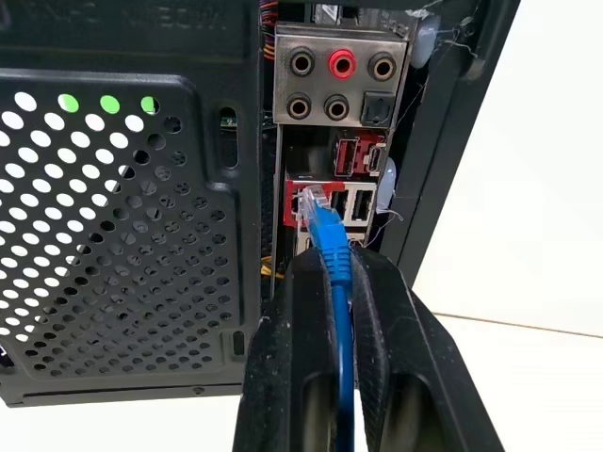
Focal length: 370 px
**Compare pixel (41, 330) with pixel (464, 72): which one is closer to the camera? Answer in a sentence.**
From the camera's viewpoint, the closer of pixel (41, 330) and pixel (464, 72) is pixel (464, 72).

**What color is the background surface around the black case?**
Plain white

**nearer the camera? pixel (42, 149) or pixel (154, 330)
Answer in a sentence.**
In the comparison between pixel (42, 149) and pixel (154, 330), the closer to the camera is pixel (42, 149).

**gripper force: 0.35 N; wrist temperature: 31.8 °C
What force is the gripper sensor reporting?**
The gripper sensor is reporting a force of 0.35 N.

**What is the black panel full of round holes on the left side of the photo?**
It is a perforated metal panel of a computer case.

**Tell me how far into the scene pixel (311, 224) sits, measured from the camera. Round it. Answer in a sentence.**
The range from the camera to pixel (311, 224) is 11 centimetres.

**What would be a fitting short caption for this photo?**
Gripper plugging in a network cable

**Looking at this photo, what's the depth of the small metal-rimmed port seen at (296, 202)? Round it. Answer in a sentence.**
In this image, the depth of the small metal-rimmed port seen at (296, 202) is roughly 13 centimetres.

